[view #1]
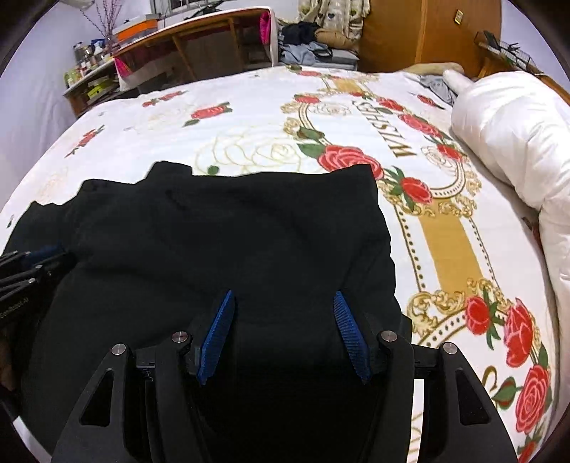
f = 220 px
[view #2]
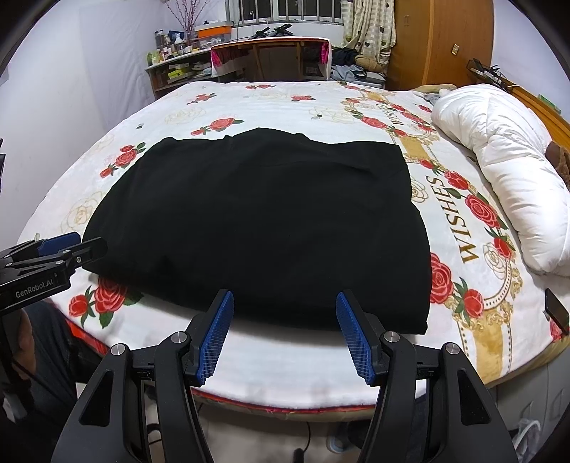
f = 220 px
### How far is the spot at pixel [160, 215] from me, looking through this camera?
9.9 inches.

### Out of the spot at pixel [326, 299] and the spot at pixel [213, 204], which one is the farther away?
The spot at pixel [213, 204].

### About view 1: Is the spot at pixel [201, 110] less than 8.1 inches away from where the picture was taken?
No.

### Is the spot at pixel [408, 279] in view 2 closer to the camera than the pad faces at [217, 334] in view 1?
No.

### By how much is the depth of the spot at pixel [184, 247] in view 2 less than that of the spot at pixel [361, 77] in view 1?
14.9 inches.

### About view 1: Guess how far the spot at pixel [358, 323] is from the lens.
3.2 inches.

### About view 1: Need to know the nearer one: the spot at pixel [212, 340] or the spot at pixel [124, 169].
The spot at pixel [212, 340].

